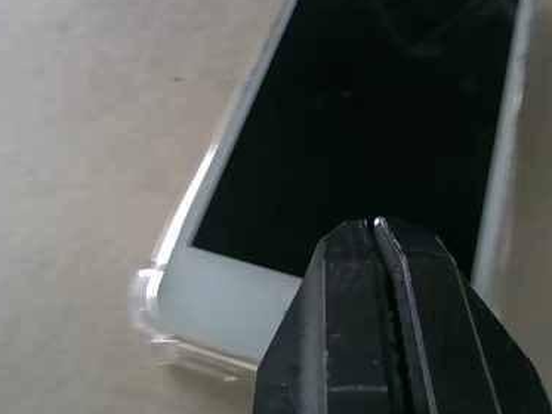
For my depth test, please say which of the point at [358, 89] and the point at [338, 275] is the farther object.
The point at [358, 89].

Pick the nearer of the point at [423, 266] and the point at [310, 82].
The point at [423, 266].

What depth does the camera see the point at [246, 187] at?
11.2 cm.

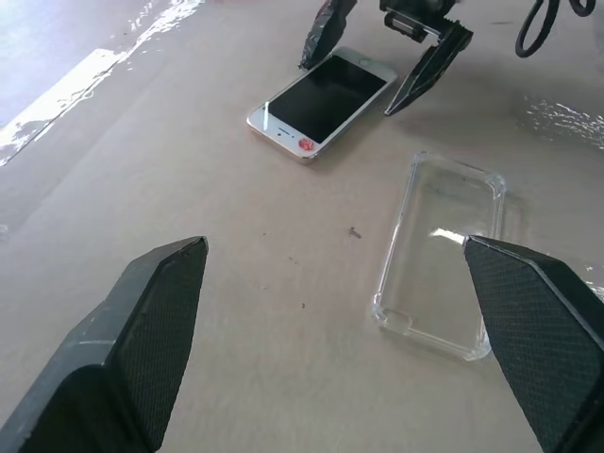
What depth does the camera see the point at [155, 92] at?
26.6 cm.

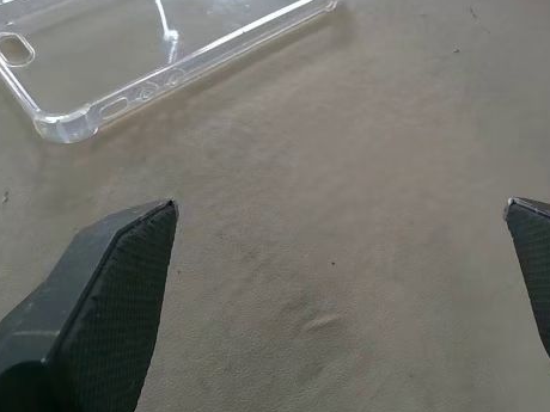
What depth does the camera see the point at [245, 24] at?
17.4 cm.

